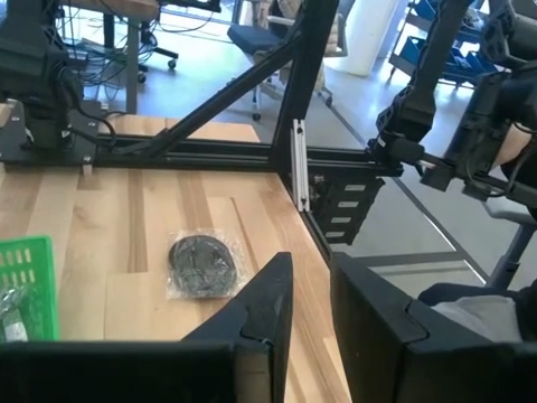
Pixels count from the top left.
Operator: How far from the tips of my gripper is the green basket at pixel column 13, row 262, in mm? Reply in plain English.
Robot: About 357 millimeters straight-line.
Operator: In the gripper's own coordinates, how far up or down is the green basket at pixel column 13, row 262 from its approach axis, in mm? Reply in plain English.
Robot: It's 114 millimeters down in the gripper's frame.
